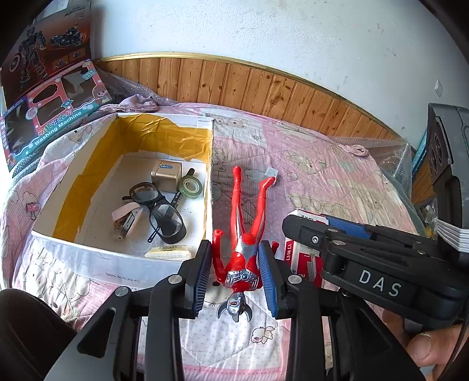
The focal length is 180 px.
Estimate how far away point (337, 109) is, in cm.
63.6
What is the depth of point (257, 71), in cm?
56.0
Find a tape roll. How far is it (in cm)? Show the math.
Position in the image: (189, 185)
Opposite edges: (182, 178), (199, 195)
Size in pixels = √((199 - 182)² + (195 - 178)²) = 24 px
Actual size ≈ 4.8 cm
Distance = focal length · actual size / size in pixels = 180 · 4.8 / 24 = 36.0 cm
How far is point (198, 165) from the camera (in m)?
0.417
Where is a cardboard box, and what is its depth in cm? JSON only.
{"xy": [305, 262], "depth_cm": 12.8}
